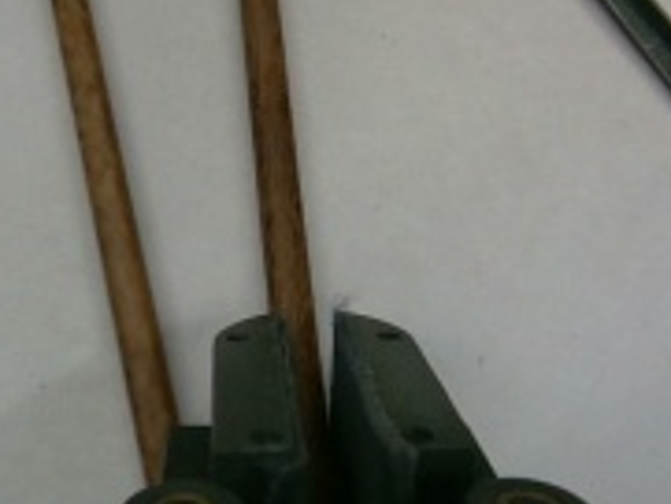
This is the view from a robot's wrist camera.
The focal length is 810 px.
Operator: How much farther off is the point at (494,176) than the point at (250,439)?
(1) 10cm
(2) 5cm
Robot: (2)
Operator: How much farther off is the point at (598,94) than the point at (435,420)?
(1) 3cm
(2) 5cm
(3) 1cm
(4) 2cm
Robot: (2)
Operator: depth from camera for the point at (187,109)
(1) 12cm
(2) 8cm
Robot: (1)
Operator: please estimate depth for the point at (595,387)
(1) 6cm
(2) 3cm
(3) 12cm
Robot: (3)
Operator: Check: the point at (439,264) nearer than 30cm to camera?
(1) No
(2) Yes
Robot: (2)
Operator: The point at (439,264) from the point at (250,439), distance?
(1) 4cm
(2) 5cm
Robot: (2)
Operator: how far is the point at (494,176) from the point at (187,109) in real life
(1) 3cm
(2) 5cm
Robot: (2)
